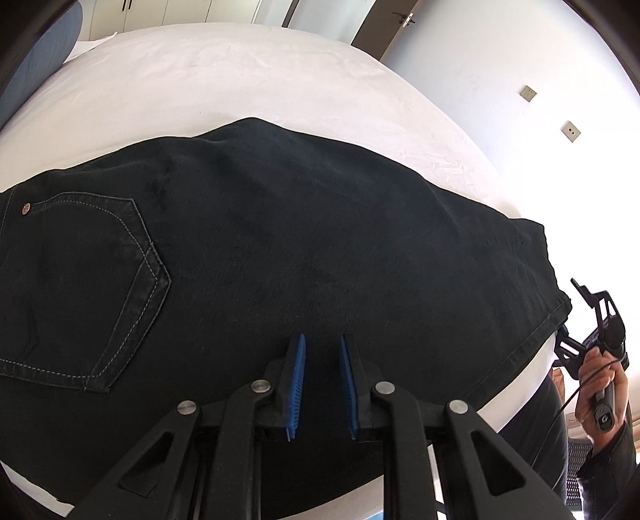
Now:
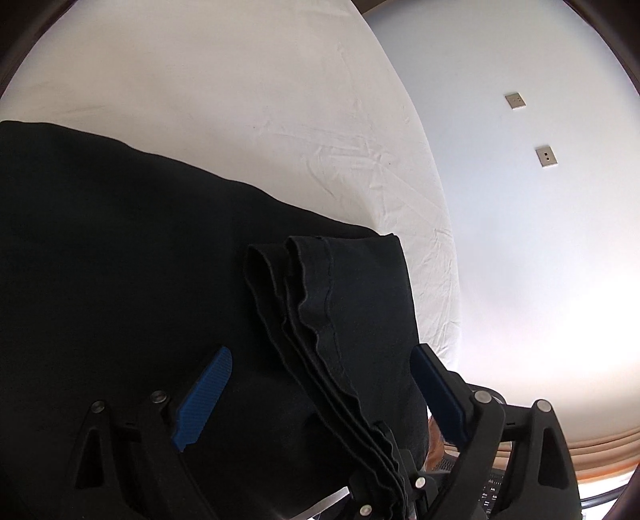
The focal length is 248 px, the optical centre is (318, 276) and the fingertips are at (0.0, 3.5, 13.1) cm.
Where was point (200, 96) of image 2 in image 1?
[355, 135]
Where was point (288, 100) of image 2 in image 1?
[400, 137]
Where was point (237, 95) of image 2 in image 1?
[374, 135]
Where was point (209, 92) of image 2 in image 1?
[359, 133]
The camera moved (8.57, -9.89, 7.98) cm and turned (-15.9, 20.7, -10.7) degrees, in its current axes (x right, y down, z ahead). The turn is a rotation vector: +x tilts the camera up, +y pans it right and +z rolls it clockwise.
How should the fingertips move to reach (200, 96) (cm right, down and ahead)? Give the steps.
Same point in image 1: (355, 135)
Lens distortion: too large to triangulate
Depth by eye ≈ 12.9 cm
Right of the camera ≈ -8.6 cm
Down from the camera ≈ -13.1 cm
Offset = (right, down, depth) - fingertips = (-8.6, -13.1, 12.9) - (0.0, 3.5, 13.1) = (-8.6, -16.6, -0.2) cm
Between the fingers? no
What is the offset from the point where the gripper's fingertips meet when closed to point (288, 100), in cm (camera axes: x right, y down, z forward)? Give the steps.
Same point in image 1: (400, 137)
Lens distortion: too large to triangulate
Depth by eye ≈ 19.2 cm
Right of the camera ≈ -2.9 cm
Down from the camera ≈ -16.9 cm
Offset = (right, down, depth) - fingertips = (-2.9, -16.9, 19.2) - (0.0, 3.5, 13.1) = (-2.9, -20.4, 6.1) cm
Between the fingers? no
